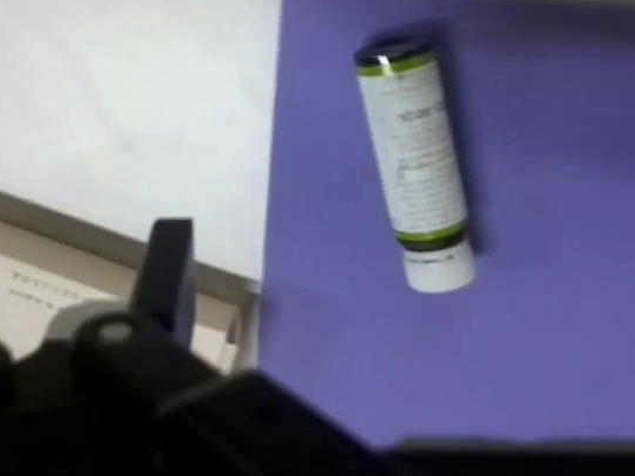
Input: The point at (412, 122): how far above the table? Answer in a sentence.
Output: Its height is 0.9 in.
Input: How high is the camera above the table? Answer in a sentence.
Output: It's 11.1 in up.
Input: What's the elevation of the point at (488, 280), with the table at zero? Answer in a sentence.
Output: It's 0.0 in up.
